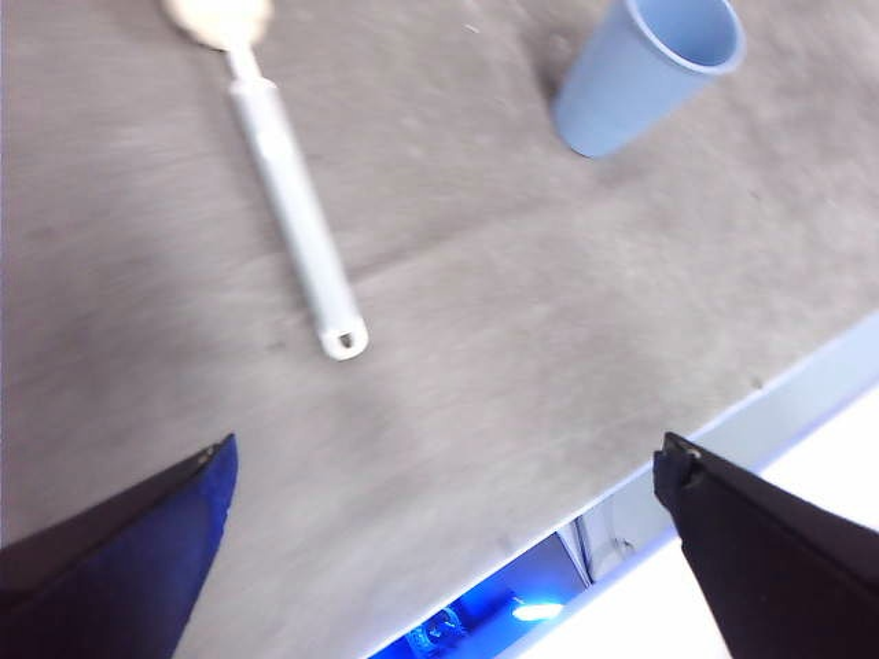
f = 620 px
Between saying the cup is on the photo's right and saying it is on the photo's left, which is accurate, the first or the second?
the first
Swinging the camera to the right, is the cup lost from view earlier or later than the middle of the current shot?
later
